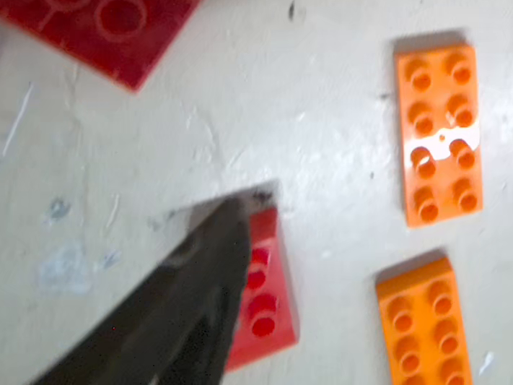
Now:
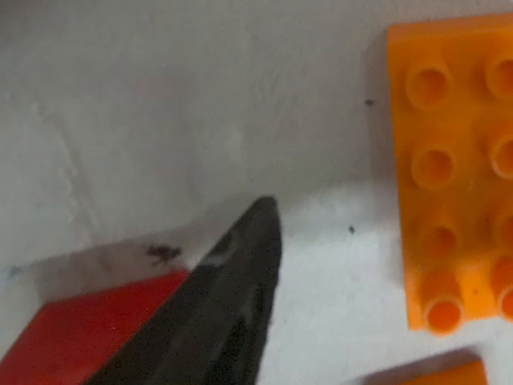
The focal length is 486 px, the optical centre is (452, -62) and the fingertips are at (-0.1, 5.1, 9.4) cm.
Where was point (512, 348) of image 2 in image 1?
[466, 247]
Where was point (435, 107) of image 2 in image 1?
[424, 93]
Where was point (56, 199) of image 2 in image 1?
[202, 165]
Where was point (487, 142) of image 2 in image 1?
[451, 112]
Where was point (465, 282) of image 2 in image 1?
[439, 195]
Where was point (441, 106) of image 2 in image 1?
[428, 92]
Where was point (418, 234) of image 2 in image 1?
[415, 165]
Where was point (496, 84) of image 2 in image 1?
[455, 80]
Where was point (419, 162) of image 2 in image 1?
[415, 124]
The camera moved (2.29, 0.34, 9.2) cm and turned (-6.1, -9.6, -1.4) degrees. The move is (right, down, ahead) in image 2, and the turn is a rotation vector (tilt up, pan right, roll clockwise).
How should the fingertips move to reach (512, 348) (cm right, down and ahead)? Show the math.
Match in image 1: (466, 247)
Lens distortion: small
Without the rotation = (466, 247) rotated by (6.1, 9.6, 1.4) degrees = (539, 184)
Disparity in y = 184 − 348 = -164 px
Pixels from centre = 184 − (-62) = 246 px
Depth = (focal length × move down − pixels from centre × move ahead) ÷ disparity = (486 × 0.34 − 246 × 9.2) ÷ (-164) = (165.24 − 2263.2) ÷ (-164) = -2097.96 ÷ (-164) = 12.8 cm
Right of the camera ≈ 1.6 cm
Down from the camera ≈ 10.1 cm
Offset = (right, down, depth) − fingertips = (1.6, 10.1, 12.8) − (-0.1, 5.1, 9.4) = (1.7, 5.0, 3.4) cm
Would closing now pinch that exact spot? no
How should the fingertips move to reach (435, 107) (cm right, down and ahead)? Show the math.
Match in image 1: (424, 93)
Lens distortion: small, but non-square pixels can throw off triangulation
Depth by eye ≈ 9.8 cm
Right of the camera ≈ -0.3 cm
Down from the camera ≈ 3.2 cm
Offset = (right, down, depth) − fingertips = (-0.3, 3.2, 9.8) − (-0.1, 5.1, 9.4) = (-0.2, -1.9, 0.4) cm
Would closing now pinch that exact spot? maybe
